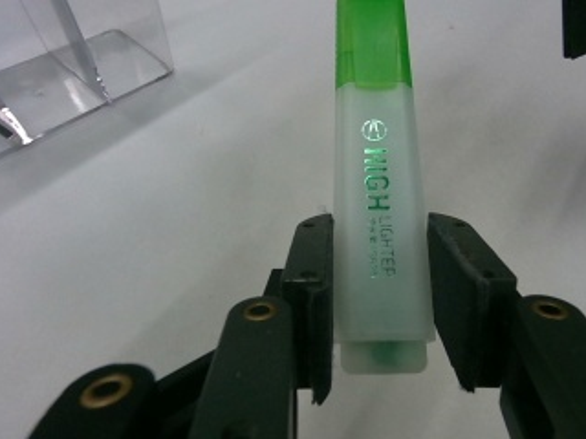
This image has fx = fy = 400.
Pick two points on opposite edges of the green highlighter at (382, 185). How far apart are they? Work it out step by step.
Real size: about 1.9 cm
Edges: (335, 187), (419, 185)
Apparent size = sqrt((419 - 335)^2 + (187 - 185)^2) = 84 px
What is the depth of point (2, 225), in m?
0.16
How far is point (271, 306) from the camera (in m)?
0.07
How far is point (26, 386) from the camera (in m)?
0.13
